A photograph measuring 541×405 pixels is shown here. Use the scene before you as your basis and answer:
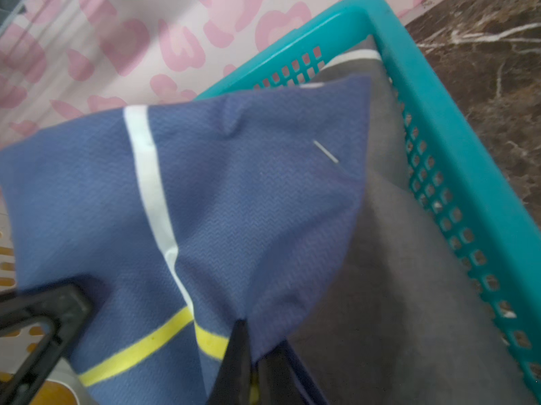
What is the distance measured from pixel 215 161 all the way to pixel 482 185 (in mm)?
120

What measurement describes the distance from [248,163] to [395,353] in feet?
0.357

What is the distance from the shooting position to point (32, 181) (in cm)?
8.1

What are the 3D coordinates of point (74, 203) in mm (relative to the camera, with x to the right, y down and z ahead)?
(-78, 0, 83)

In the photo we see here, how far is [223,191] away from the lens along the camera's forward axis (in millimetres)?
90

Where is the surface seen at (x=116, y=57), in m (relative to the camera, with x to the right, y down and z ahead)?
(-0.196, -0.171, 0.270)

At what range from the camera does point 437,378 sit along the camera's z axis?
0.105 metres

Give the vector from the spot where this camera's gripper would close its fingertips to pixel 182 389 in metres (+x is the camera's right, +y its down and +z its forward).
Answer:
(-0.035, 0.036, 0.014)

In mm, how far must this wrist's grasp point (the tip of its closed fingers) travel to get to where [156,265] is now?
54

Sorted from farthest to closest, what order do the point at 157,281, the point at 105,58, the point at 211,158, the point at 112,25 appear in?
the point at 105,58, the point at 112,25, the point at 157,281, the point at 211,158

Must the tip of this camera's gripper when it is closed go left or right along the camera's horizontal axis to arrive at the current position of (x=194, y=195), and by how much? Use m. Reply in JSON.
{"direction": "left", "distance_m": 0.022}

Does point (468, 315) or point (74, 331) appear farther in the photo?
point (468, 315)

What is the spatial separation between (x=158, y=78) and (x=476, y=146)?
1.119ft

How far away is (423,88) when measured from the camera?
14.0 cm

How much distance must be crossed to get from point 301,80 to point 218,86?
0.087 m

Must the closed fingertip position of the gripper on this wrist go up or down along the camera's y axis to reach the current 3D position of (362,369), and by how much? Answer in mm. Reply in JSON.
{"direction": "down", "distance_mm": 25}

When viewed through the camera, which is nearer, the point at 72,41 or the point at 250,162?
the point at 250,162

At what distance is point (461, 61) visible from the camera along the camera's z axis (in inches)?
9.73

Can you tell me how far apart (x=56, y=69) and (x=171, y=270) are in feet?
1.082

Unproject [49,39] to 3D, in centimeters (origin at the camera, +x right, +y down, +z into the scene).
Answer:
(-25.5, -17.6, 23.8)

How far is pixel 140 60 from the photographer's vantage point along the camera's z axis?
0.279m

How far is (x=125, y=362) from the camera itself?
0.102 m

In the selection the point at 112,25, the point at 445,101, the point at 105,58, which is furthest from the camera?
the point at 105,58

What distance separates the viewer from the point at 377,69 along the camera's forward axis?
16.7cm

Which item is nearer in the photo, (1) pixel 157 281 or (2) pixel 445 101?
(1) pixel 157 281

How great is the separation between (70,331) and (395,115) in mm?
205

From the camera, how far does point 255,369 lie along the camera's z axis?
2.79 inches
